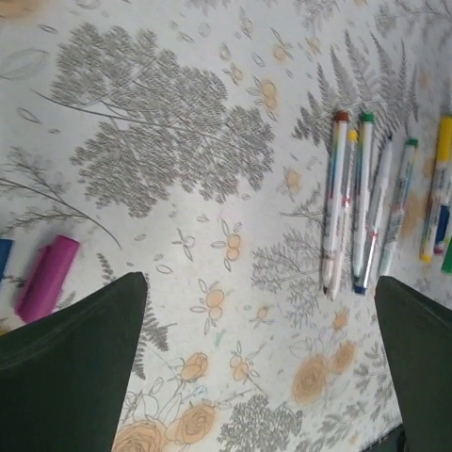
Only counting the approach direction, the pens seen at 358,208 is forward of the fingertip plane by 14 centimeters.
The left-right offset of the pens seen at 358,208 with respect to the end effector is 7 centimeters to the right.
